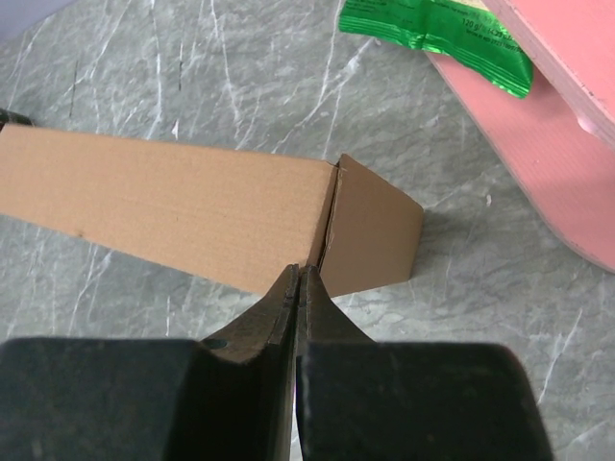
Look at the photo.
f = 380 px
- How far off is the spot at pixel 34,100 from whoever took this picture?
- About 630 mm.
- When you look at this photo, can you tell me which of the two, the spot at pixel 234,215 or the spot at pixel 369,85, is positioned farther away from the camera that took it?
- It's the spot at pixel 369,85.
- Guess how far the spot at pixel 341,237 is from the lens.
- Around 171 mm.
- Can you tell me whether the spot at pixel 249,132 or the spot at pixel 481,164 is closer to the camera?
- The spot at pixel 481,164, it seems.
- dist the spot at pixel 249,132 to the spot at pixel 369,85?
- Roughly 139 mm.
- camera to the spot at pixel 537,139 distance pls
- The depth is 262 mm.
